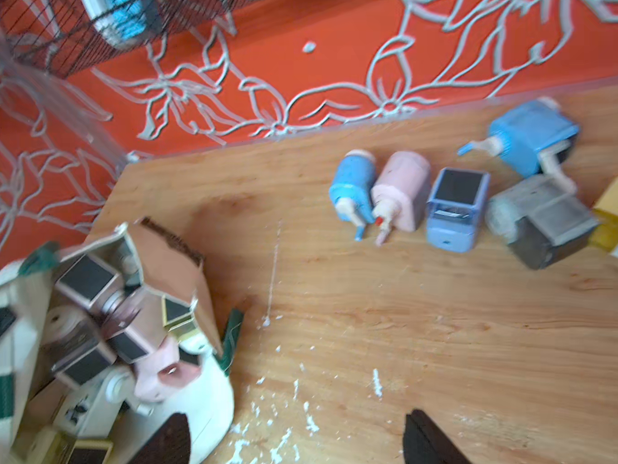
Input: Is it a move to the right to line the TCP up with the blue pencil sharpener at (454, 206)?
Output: Yes
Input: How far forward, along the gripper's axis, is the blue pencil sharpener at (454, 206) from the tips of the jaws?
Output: Approximately 27.0 centimeters
